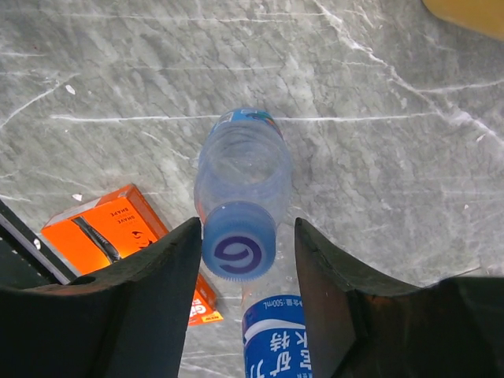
Camera distance of the bottle seen at (244, 179)? Reply in plain English. The camera sees the bottle seen at (244, 179) at a depth of 16.4 cm.
Estimate the blue cap's real width, not how big it looks in the image. Reply in plain English. A grasp on the blue cap requires a jaw opening of about 3.0 cm.
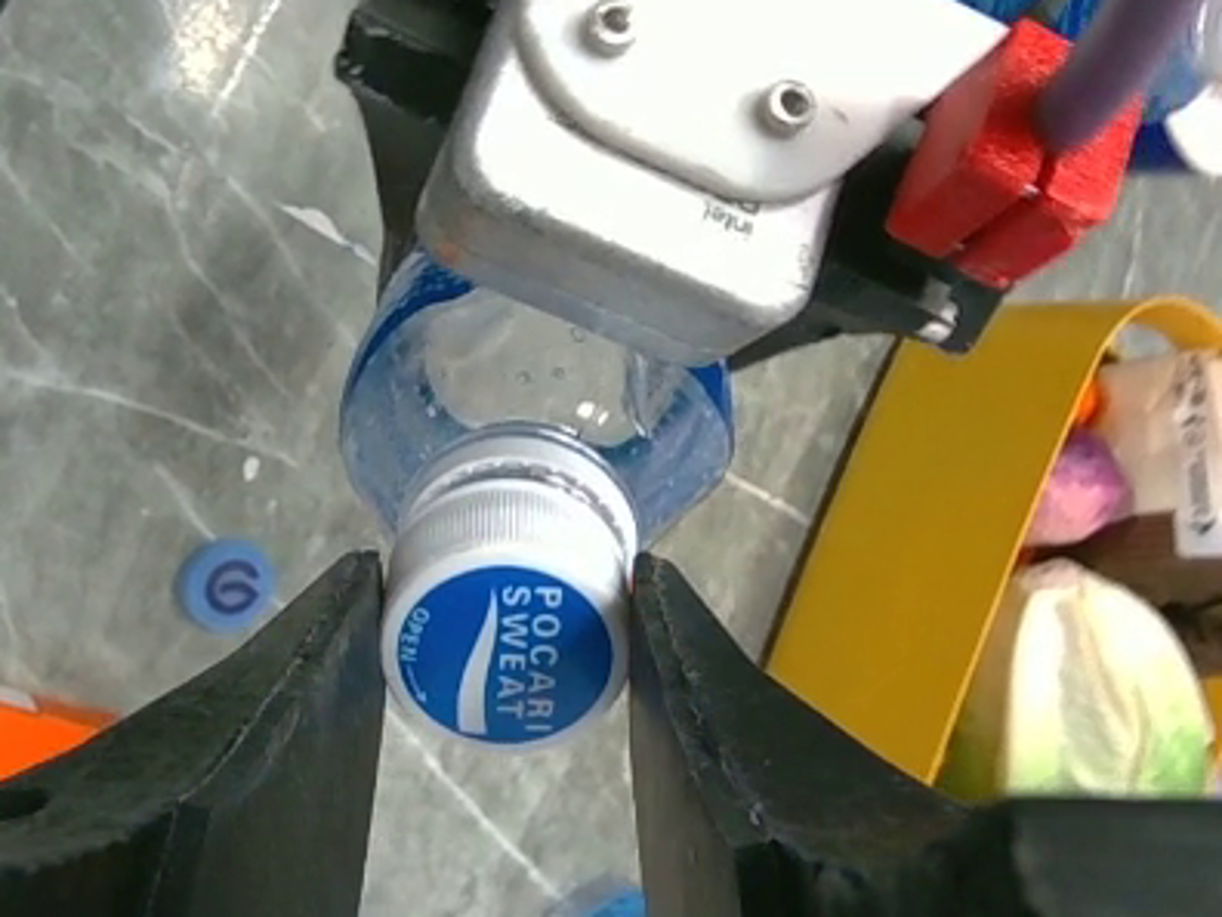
Camera distance of the blue label seen at (507, 656)? Reply in plain English. The camera sees the blue label seen at (507, 656) at a depth of 13.7 cm.
Estimate the blue label seen at (507, 656)'s real width, not how big it looks in the image. Reply in plain English. A grasp on the blue label seen at (507, 656) requires a jaw opening of about 2.4 cm.
